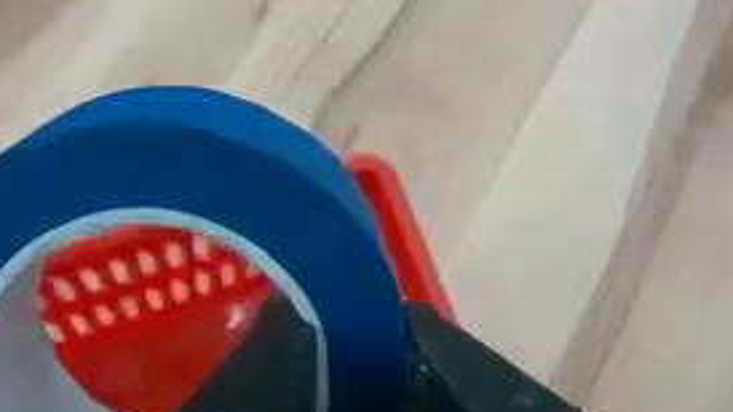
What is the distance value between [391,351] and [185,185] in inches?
1.17

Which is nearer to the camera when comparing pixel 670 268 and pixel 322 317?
pixel 322 317

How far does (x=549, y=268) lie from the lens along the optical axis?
11.06 inches

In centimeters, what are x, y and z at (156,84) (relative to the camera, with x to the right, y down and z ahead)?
(-7.0, -4.0, 27.9)

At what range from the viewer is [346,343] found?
3.86 inches

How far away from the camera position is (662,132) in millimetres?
308

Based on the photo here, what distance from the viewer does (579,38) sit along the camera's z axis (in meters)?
0.316

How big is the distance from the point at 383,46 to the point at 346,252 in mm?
212

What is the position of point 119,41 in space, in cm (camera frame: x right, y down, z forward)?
(-8.3, -5.5, 28.2)

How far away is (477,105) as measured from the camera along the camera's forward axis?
0.299 metres

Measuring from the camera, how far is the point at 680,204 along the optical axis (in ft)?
0.982

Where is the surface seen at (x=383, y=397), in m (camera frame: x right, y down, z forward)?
(0.002, 0.022, 0.099)

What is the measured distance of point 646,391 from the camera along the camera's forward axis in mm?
272

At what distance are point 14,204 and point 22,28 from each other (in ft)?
0.674

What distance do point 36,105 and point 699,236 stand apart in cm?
22.0

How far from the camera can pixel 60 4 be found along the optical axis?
0.283 m

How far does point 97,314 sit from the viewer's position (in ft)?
0.774

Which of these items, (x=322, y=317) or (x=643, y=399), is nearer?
(x=322, y=317)

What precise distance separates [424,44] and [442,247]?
7.4cm

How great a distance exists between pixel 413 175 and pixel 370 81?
0.119 ft

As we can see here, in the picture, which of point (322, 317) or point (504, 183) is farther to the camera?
point (504, 183)
